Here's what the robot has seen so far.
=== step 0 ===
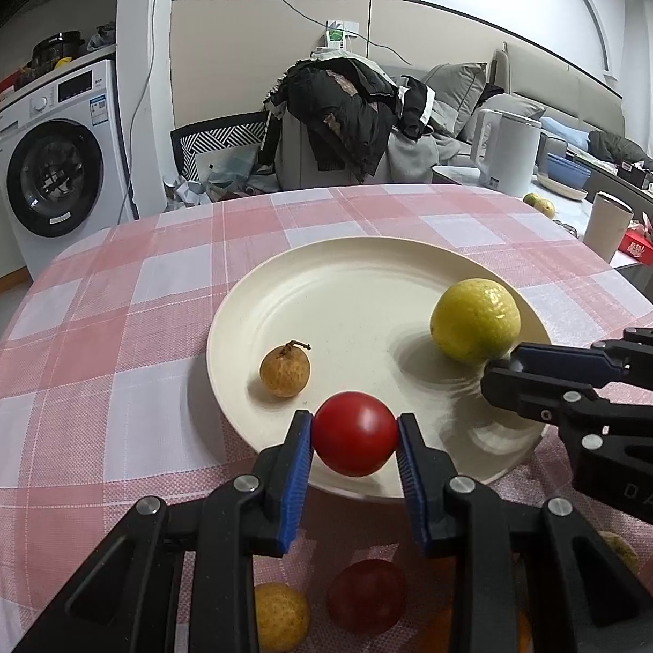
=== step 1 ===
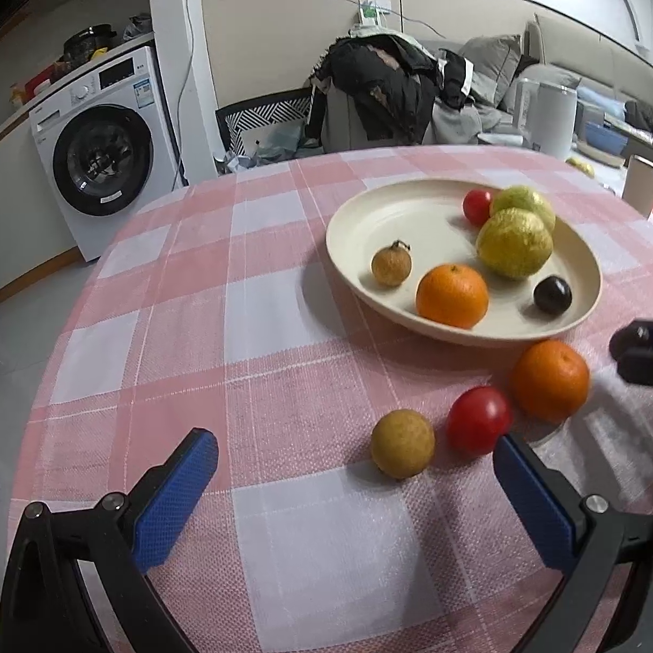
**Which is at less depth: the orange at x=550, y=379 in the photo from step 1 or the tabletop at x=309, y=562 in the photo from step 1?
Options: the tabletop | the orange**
the tabletop

